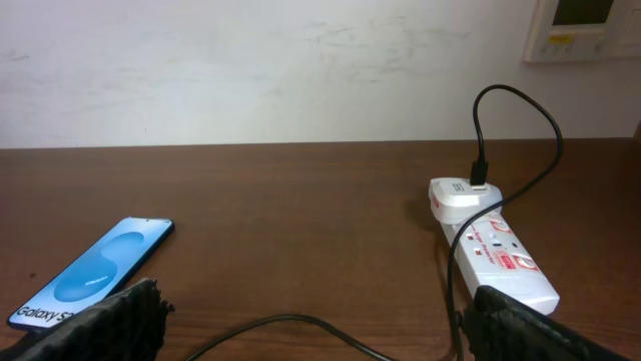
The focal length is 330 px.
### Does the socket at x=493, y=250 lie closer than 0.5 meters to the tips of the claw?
Yes

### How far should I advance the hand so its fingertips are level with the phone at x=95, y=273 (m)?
Roughly 0.187 meters

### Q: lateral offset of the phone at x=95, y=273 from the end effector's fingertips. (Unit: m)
0.229 meters to the left

